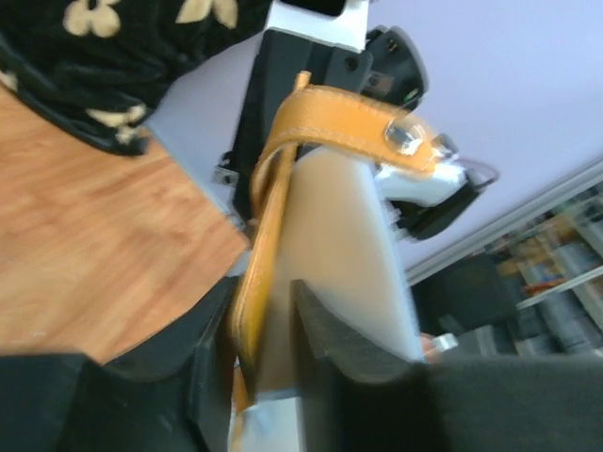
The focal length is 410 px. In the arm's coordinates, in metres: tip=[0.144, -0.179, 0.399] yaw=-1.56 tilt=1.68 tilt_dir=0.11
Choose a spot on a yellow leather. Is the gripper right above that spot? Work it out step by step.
Yellow leather: at (325, 115)
Where the gripper would land: below the picture
Error right in the picture ≈ -0.022 m
Error up in the picture ≈ 0.019 m
Picture right, in the arm's axes = (cos(yaw), sin(yaw)) = (cos(-1.56), sin(-1.56)) = (0.011, -1.000)
Picture up, in the arm's axes = (-sin(yaw), cos(yaw)) = (1.000, 0.011)
Move = error right * picture right + error up * picture up = -0.022 * (0.011, -1.000) + 0.019 * (1.000, 0.011) = (0.019, 0.022) m
New position = tip + move = (0.144, -0.179) + (0.019, 0.022) = (0.163, -0.157) m
Distance to move = sqrt(0.019^2 + 0.022^2) = 0.029 m
Lined up (within 0.02 m)? 0.029 >= 0.02, so no
